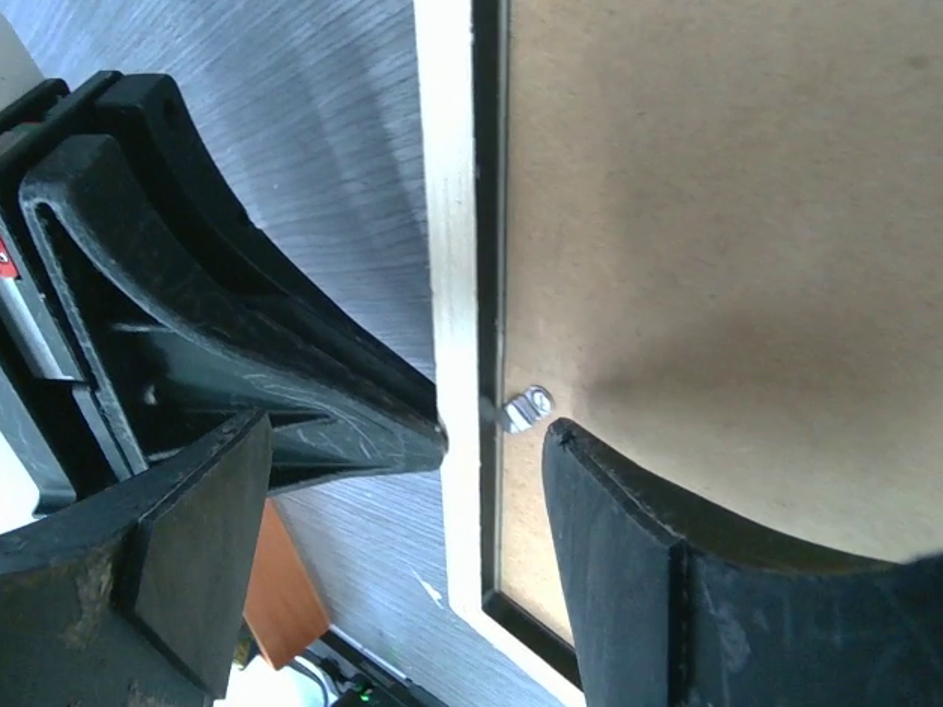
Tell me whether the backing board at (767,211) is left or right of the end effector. right
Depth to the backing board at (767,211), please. 4.1 inches
